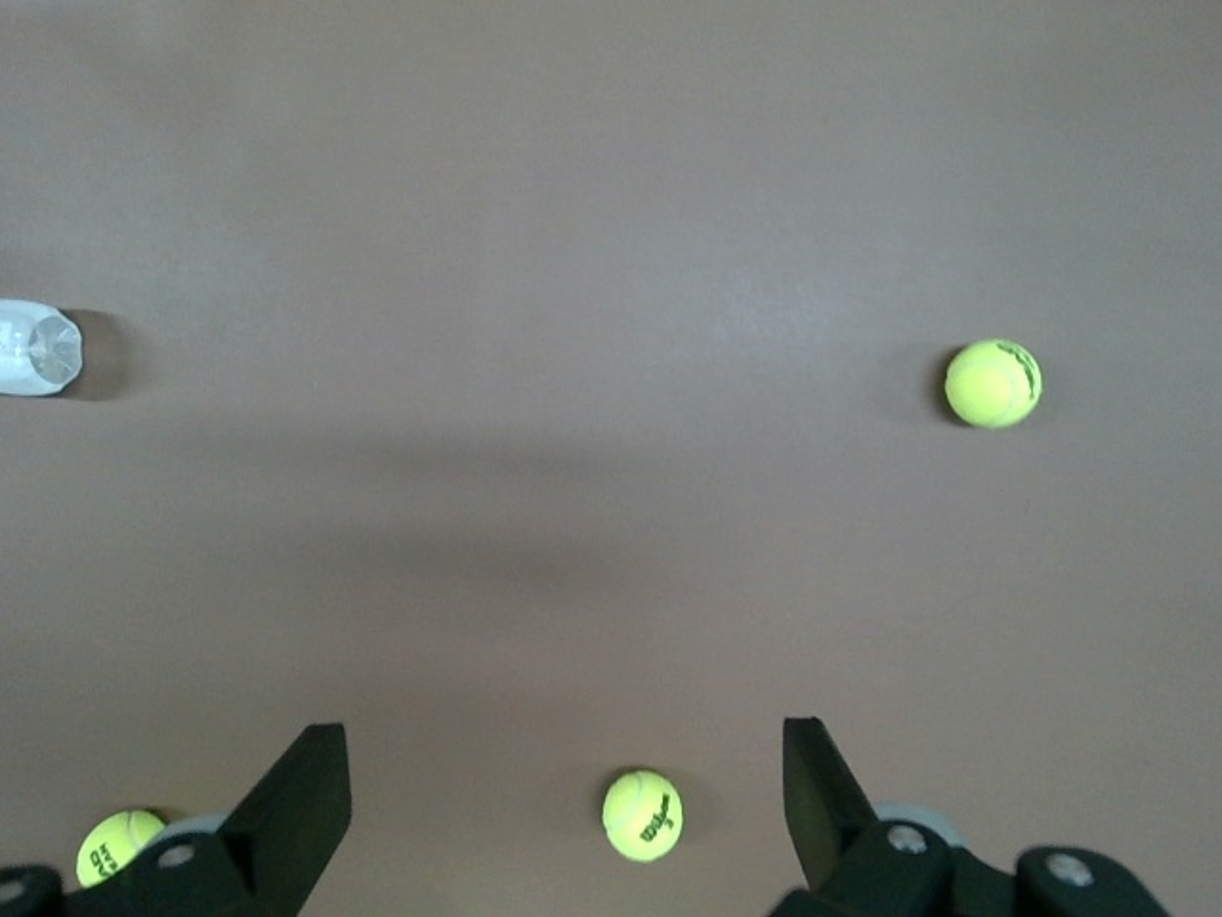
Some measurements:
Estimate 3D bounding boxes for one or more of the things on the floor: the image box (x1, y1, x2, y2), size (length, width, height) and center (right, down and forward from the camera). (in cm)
- yellow tennis ball: [945, 340, 1043, 428], [6.5, 5.9, 5.7], [28.9, -5.8, 57.0] cm
- yellow tennis ball: [601, 770, 684, 862], [6.4, 5.9, 5.9], [2.7, 29.8, 62.8] cm

